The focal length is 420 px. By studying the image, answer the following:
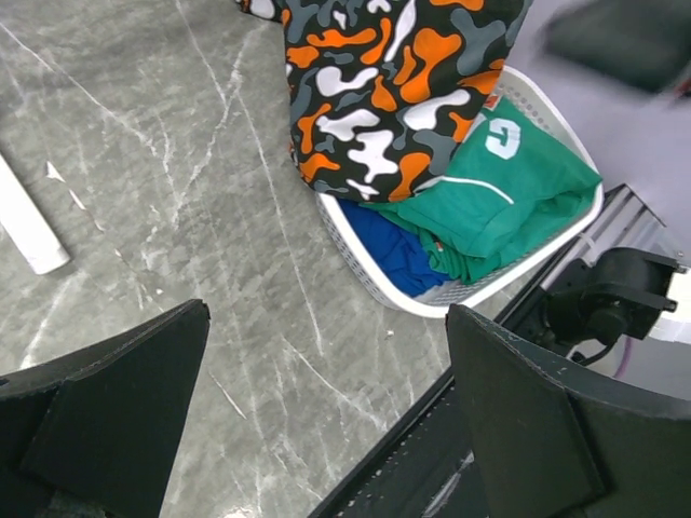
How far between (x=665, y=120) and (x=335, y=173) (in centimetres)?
50.0

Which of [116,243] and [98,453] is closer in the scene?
[98,453]

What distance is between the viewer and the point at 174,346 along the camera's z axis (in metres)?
0.12

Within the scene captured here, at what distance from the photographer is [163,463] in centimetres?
11.4

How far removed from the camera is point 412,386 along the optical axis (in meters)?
0.46

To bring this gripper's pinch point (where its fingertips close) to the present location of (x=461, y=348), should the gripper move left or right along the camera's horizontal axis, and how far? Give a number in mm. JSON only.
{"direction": "right", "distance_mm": 44}

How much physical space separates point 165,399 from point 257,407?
31.1cm

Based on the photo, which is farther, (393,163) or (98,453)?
(393,163)

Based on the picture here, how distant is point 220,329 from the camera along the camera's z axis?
0.42 m

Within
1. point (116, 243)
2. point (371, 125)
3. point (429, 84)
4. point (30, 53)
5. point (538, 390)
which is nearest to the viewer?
point (538, 390)

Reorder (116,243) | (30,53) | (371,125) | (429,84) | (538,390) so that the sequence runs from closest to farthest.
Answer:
(538,390) < (429,84) < (371,125) < (116,243) < (30,53)

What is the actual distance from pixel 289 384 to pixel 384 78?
300 millimetres

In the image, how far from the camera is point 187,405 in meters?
0.13

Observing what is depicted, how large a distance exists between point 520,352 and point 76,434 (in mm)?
94

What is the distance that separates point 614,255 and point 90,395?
493 millimetres

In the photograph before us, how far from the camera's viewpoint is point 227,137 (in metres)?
0.49

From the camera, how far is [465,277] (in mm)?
464

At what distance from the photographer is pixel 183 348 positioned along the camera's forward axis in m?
0.13

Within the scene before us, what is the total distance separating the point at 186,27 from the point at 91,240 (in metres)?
0.30

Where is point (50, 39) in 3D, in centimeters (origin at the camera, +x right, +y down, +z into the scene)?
(-32.5, -24.6, 46.2)

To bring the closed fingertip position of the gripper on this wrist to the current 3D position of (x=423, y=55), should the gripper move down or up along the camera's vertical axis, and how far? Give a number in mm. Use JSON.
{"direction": "up", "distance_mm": 183}

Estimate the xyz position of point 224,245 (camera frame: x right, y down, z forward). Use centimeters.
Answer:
(-12.7, -1.7, 44.7)

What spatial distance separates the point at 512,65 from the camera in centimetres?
68.1

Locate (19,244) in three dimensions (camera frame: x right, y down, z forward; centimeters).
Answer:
(-28.7, -1.5, 37.1)

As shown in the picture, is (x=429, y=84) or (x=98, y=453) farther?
(x=429, y=84)

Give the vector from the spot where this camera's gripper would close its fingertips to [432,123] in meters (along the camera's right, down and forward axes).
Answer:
(0.083, -0.138, 0.219)

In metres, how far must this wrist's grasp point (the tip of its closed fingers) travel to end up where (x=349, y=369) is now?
0.31
